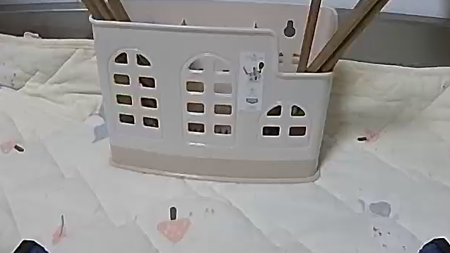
How wide should I open the fingers to get around the cream plastic utensil holder?
I'd say 18.9 cm.
Tell me the distance from the viewpoint to the cream plastic utensil holder.
It's roughly 36.3 cm from the lens.
